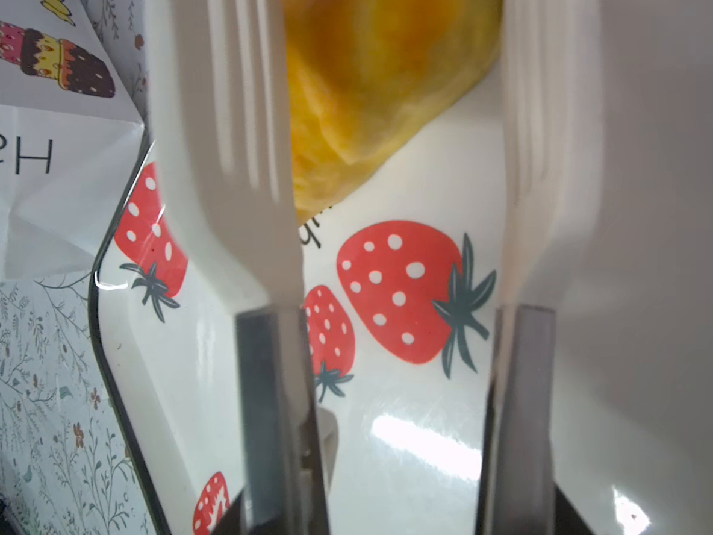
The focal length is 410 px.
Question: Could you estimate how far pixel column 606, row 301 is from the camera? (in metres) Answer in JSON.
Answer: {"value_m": 0.103}

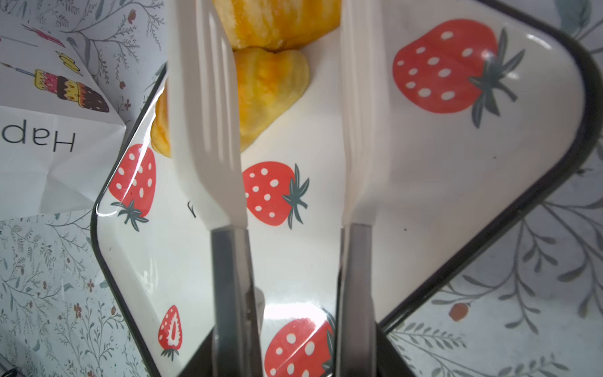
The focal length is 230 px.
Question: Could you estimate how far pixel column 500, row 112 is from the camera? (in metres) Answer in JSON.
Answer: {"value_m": 0.123}

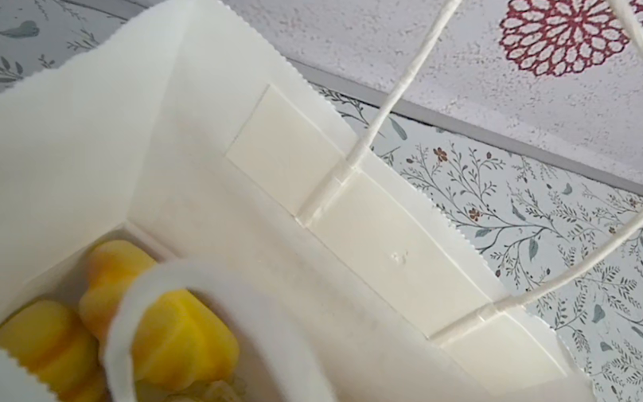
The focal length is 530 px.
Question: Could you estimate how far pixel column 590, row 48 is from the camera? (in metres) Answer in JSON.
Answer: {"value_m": 0.582}

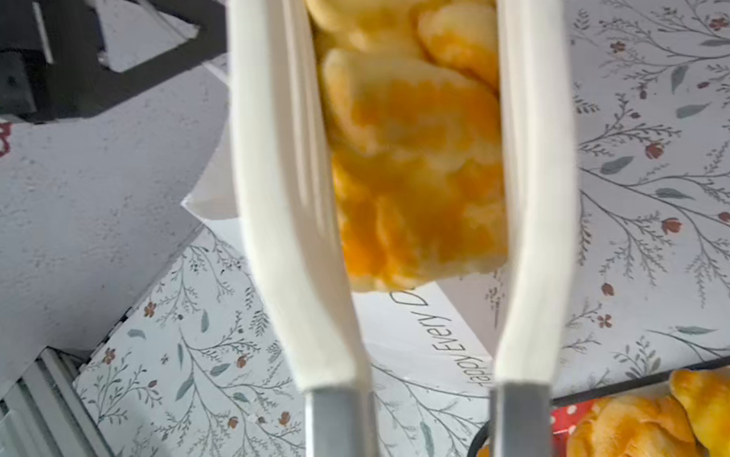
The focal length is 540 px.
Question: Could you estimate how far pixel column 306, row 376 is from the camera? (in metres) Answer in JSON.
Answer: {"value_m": 0.062}

